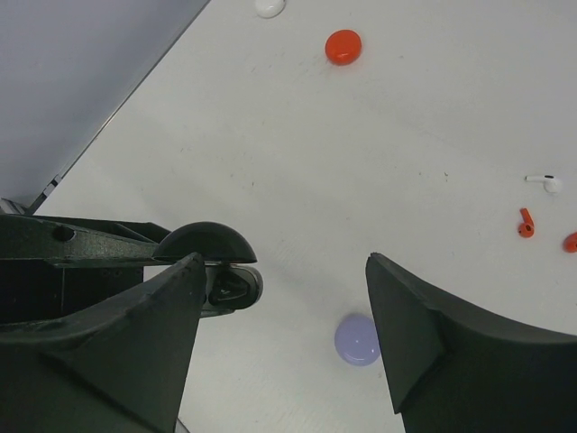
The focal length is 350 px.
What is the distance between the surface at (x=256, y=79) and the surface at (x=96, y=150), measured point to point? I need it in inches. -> 11.2 in
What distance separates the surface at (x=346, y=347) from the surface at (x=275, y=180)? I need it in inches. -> 8.6 in
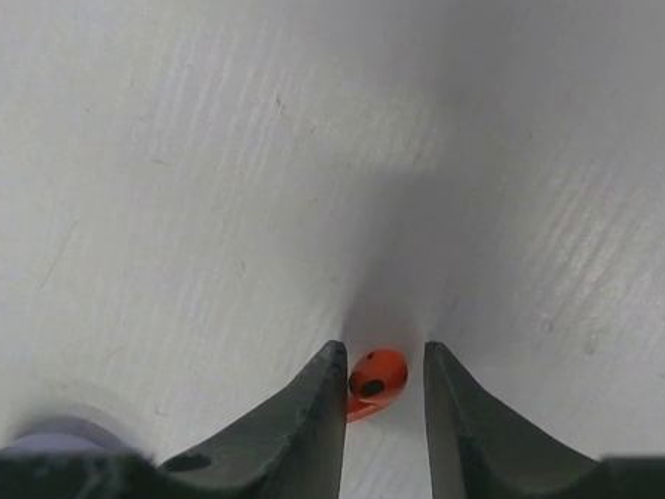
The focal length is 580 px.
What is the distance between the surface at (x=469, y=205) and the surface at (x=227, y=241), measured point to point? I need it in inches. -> 2.5 in
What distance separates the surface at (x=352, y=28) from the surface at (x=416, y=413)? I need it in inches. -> 3.9 in
